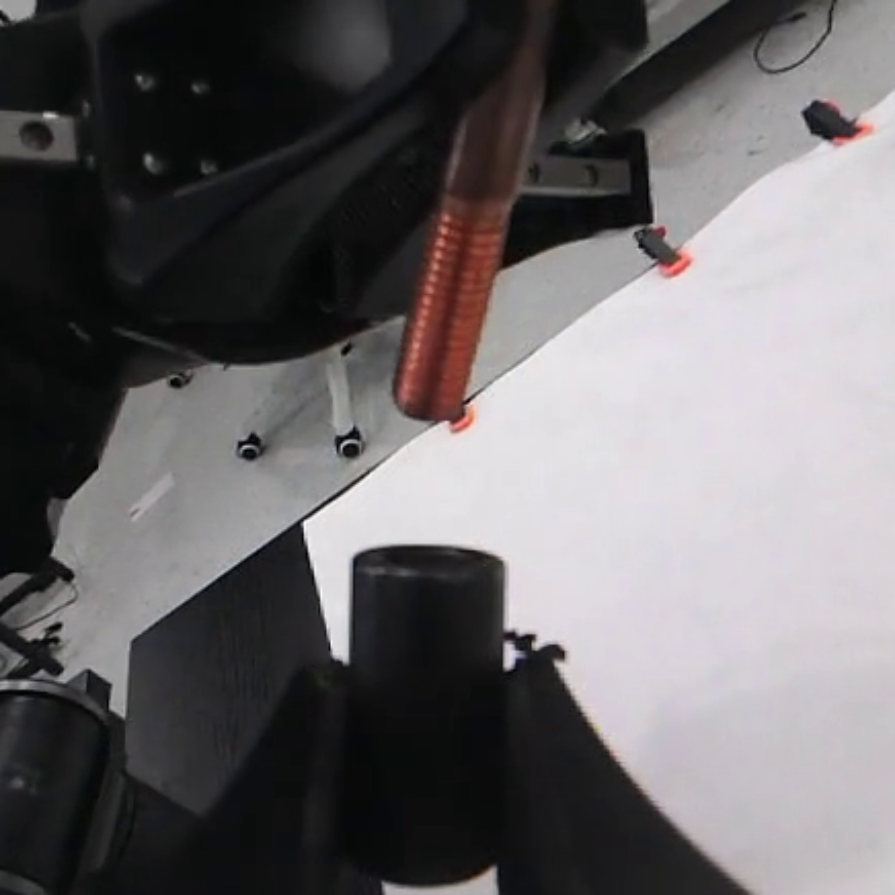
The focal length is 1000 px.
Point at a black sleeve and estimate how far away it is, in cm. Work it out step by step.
Location: (425, 612)
Edges: (419, 885), (431, 547)
Apparent size = sqrt((431 - 419)^2 + (885 - 547)^2) = 338 px
True size: about 3.4 cm
Distance = focal length * true size / apparent size = 1000 * 3.4 / 338 = 10.1 cm
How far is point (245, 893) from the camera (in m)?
0.07
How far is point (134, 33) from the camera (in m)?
0.14
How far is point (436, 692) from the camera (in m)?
0.10
